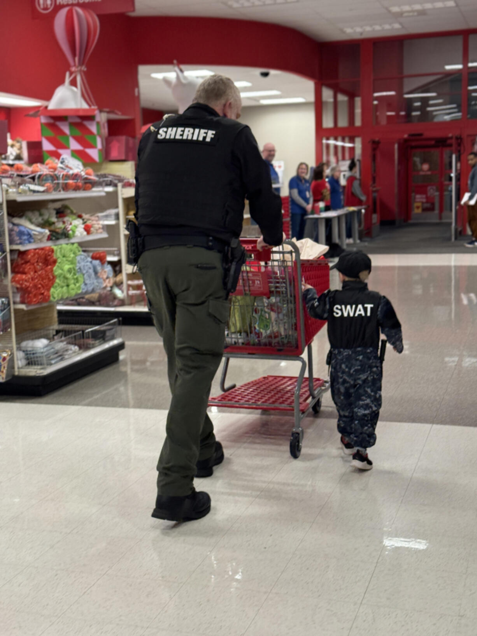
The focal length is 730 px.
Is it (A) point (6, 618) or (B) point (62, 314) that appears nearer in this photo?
(A) point (6, 618)

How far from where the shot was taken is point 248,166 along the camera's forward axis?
276 cm

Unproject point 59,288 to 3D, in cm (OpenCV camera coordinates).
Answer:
(-119, -20, 488)

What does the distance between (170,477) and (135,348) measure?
10.9 feet

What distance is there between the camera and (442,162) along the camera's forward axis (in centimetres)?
2114

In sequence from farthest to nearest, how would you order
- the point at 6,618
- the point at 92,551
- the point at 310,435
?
the point at 310,435, the point at 92,551, the point at 6,618

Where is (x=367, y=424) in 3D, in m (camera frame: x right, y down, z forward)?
(0.57, 0.47, 3.21)

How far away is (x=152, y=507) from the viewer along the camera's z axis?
294cm

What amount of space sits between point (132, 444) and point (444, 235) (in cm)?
1423

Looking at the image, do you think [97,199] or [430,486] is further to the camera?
[97,199]

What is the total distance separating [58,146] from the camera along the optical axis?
7285mm

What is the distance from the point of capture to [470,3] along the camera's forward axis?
513 inches

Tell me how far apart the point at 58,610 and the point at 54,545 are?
45 cm

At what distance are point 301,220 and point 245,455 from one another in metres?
8.41

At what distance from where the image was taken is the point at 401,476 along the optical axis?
125 inches

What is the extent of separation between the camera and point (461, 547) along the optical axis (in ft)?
8.27

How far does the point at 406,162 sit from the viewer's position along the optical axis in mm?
21312

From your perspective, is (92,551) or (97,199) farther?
(97,199)

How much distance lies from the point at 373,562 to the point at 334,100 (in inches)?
613

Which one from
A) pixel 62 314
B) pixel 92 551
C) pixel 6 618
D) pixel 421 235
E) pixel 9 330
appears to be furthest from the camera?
pixel 421 235

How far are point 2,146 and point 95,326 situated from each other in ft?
4.65

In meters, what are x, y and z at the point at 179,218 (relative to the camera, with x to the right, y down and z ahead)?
(-0.22, -0.37, 2.72)

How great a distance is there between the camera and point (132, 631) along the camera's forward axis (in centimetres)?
209
